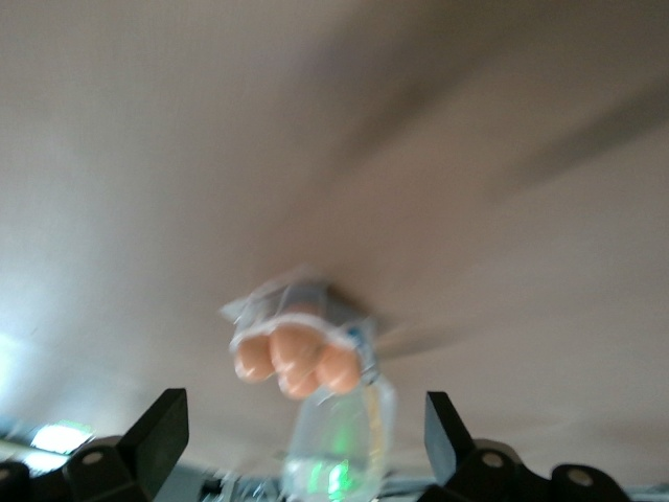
Input: fingertips to the orange-brown egg @ [296, 344], forward component along the approach axis only in meters?
Output: 0.147 m
Input: Can you confirm the jaws are lined up with the orange-brown egg @ [296, 344] to within 0.05 m?
Output: yes
